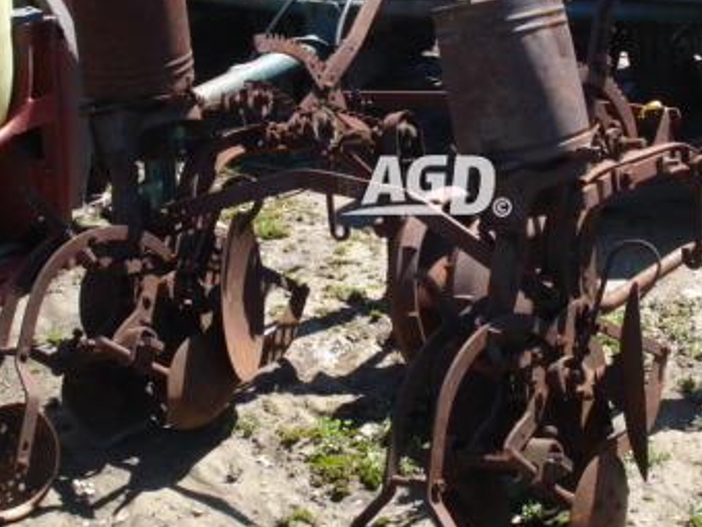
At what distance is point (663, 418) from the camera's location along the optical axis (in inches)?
173

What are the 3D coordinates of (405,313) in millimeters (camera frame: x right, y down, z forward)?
(160, 144, 4078)

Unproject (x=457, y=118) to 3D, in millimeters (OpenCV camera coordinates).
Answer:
(268, -364, 3505)

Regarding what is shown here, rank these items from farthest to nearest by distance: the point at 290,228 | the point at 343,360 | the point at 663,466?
the point at 290,228
the point at 343,360
the point at 663,466

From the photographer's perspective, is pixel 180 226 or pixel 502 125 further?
pixel 180 226

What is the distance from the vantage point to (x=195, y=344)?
14.1ft

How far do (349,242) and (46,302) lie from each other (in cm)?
128

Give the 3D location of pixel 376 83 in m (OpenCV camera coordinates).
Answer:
(0.14, -0.97, 7.52)

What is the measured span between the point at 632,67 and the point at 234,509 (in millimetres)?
3385

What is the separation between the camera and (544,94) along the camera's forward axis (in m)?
3.41

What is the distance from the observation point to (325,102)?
447 centimetres

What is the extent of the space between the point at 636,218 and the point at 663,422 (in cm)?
182

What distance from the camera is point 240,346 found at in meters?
4.39

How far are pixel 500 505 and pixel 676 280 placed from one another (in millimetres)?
1970

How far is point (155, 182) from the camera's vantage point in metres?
4.58

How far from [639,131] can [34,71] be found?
2.46 meters

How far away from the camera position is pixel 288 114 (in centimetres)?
444

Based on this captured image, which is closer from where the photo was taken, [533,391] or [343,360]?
[533,391]

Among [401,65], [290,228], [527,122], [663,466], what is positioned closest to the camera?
[527,122]

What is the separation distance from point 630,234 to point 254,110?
84.4 inches

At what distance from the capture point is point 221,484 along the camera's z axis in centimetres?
422

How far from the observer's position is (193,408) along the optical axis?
430 cm

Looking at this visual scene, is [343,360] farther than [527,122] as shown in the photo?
Yes
